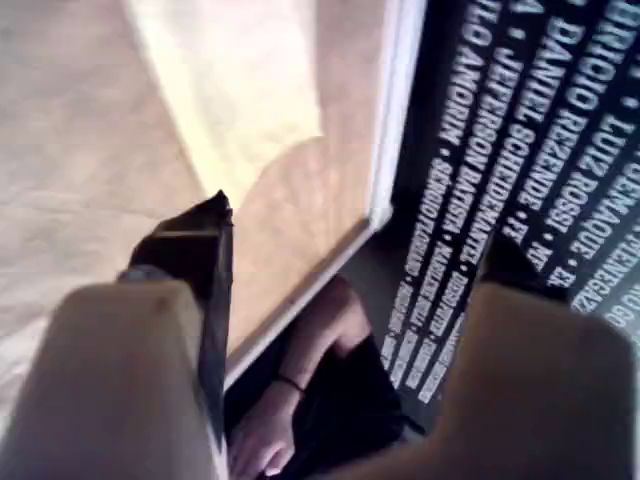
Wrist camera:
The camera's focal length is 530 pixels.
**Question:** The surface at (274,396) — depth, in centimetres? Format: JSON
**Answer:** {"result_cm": 91.3}

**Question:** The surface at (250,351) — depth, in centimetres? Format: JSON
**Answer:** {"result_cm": 75.5}

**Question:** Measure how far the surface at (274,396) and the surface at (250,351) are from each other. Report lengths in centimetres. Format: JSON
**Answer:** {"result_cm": 19.4}

